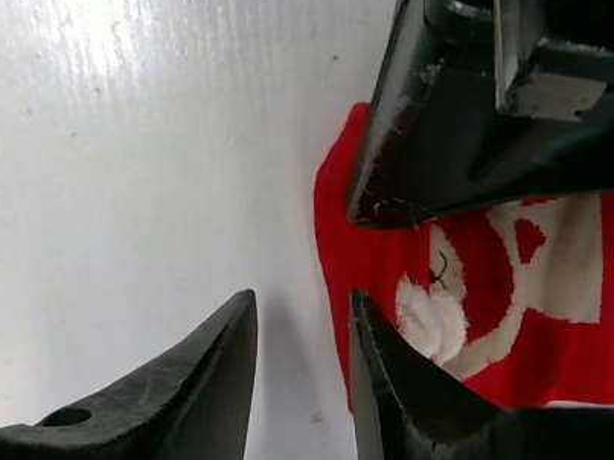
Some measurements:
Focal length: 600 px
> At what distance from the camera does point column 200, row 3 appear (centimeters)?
15.7cm
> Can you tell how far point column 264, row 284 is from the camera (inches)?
6.7in
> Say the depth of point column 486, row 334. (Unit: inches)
6.5in
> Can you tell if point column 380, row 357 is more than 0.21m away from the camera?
no
